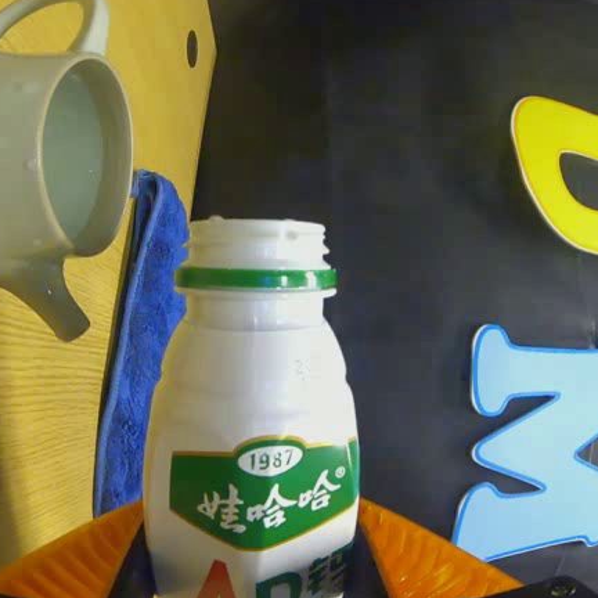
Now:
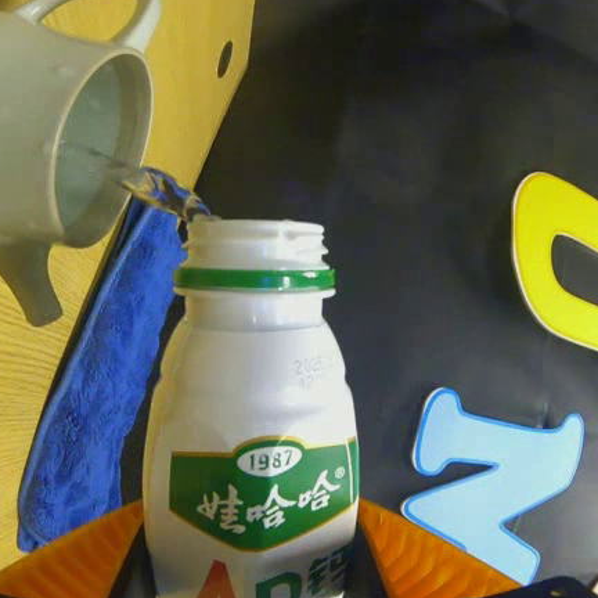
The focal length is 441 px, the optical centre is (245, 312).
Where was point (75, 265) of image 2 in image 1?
[92, 275]
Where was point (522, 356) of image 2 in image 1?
[558, 278]
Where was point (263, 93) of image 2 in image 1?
[239, 73]
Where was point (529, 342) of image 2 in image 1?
[561, 263]
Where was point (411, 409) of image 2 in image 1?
[460, 350]
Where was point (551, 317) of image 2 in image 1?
[577, 235]
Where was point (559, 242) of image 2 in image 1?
[567, 160]
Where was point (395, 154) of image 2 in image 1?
[382, 105]
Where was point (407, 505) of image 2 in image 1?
[476, 451]
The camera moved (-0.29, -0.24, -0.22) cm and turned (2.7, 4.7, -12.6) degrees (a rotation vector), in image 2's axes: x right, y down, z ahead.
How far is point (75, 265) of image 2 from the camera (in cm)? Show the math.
Match in image 1: (92, 275)
Lens distortion: too large to triangulate
Estimated depth: about 29.3 cm
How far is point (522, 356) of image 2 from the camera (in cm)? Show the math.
Match in image 1: (558, 278)
Lens distortion: too large to triangulate
Estimated depth: about 51.0 cm
